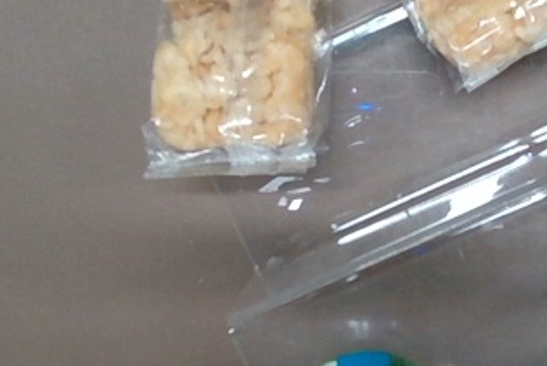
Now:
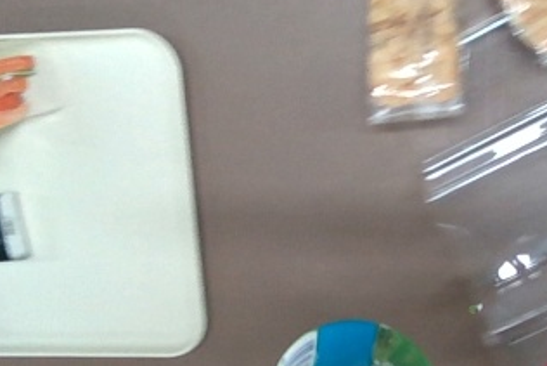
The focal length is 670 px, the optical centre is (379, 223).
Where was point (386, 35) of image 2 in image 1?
[190, 22]
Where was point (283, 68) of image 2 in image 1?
[33, 76]
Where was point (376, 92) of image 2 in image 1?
[163, 121]
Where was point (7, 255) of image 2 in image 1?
out of view
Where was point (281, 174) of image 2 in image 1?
[28, 253]
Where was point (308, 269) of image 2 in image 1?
out of view
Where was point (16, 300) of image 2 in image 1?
out of view
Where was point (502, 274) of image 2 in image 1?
out of view
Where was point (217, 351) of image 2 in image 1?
out of view
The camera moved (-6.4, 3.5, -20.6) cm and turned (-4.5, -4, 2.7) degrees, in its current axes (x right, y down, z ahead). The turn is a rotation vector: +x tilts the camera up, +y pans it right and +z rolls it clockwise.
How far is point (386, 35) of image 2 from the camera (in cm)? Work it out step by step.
Same point in image 1: (190, 22)
Lens distortion: small
With the camera's turn undone = (190, 22) rotated by (4.5, 4, -2.7) degrees = (225, -24)
Parallax in x = 225 - 386 = -161 px
Pixels from centre = 225 - 379 = -154 px
Depth = (focal length * move right - pixels from centre * move ahead) / parallax = (670 * (-6.4) - (-154) * (-20.6)) / (-161) = (-4288 - 3172.4) / (-161) = -7460.4 / (-161) = 46.3 cm
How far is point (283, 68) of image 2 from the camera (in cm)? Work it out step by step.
Same point in image 1: (33, 76)
Lens distortion: small
With the camera's turn undone = (33, 76) rotated by (4.5, 4, -2.7) degrees = (77, 41)
Parallax in x = 77 - 283 = -206 px
Pixels from centre = 77 - 379 = -302 px
Depth = (focal length * move right - pixels from centre * move ahead) / parallax = (670 * (-6.4) - (-302) * (-20.6)) / (-206) = (-4288 - 6221.2) / (-206) = -10509.2 / (-206) = 51.0 cm
